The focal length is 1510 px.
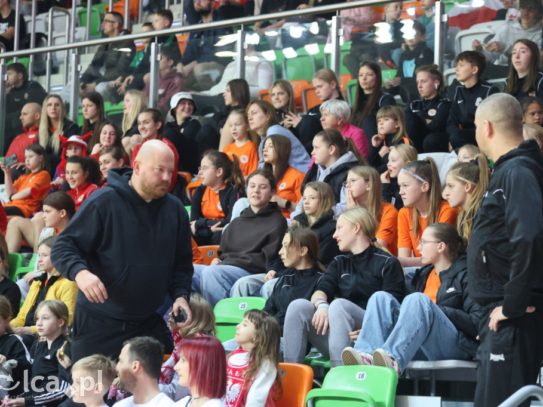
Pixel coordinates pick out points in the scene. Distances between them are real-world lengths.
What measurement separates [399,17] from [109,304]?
7.64 m

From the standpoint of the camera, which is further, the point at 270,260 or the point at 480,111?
the point at 270,260

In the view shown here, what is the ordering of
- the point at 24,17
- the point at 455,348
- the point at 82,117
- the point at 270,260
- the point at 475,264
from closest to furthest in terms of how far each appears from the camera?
the point at 475,264 → the point at 455,348 → the point at 270,260 → the point at 82,117 → the point at 24,17

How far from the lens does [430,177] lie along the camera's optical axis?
34.9ft

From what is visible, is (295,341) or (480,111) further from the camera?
(295,341)

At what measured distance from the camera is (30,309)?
11603 mm

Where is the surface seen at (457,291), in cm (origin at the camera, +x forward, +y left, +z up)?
(869, -107, -51)

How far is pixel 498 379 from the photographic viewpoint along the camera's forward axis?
620 cm

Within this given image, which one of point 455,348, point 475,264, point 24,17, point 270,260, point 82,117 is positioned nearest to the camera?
point 475,264

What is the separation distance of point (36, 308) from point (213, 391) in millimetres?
4296

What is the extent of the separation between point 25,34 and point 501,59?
11.3 m

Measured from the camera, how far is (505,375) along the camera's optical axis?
616cm

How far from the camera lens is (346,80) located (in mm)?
15018

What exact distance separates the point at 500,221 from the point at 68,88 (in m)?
12.4

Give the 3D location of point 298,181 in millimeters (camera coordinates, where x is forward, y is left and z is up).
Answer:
(13297, -236, 197)

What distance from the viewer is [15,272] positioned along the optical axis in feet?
45.0

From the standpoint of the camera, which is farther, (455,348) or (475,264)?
(455,348)

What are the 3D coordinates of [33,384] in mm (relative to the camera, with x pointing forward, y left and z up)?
(9649, 1513, -1154)

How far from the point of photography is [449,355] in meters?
8.31

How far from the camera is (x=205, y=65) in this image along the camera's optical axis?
16147 mm

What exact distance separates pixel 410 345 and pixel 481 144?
184cm

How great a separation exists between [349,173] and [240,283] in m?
1.20

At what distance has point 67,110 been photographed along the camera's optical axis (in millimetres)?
17913
